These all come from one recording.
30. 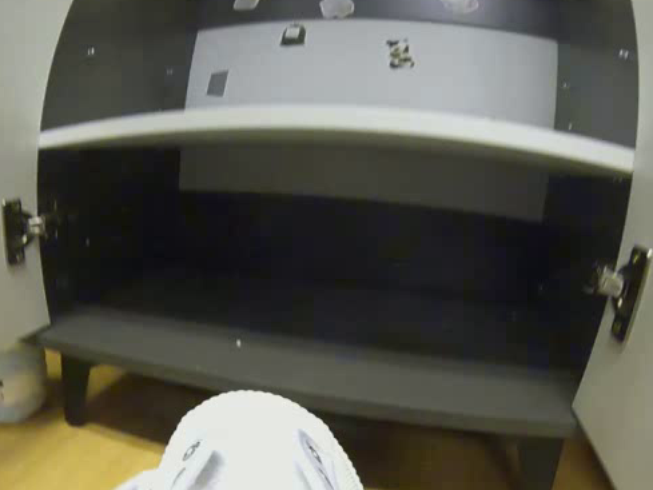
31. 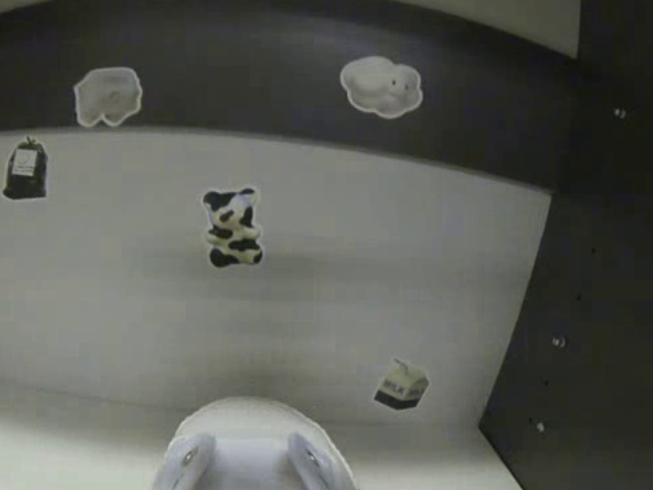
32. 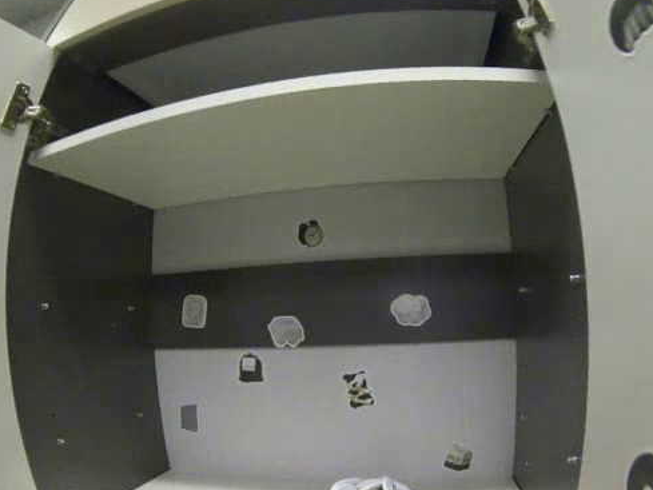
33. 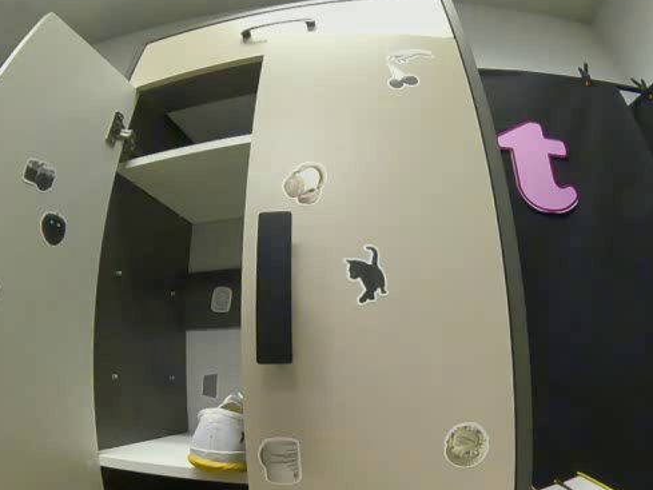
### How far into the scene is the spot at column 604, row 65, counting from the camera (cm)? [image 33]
167.5cm

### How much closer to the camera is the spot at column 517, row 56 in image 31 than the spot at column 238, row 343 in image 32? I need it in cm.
31.3cm

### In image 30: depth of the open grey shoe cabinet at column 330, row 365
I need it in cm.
29.0cm

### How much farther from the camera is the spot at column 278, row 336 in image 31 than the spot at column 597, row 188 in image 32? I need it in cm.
6.3cm

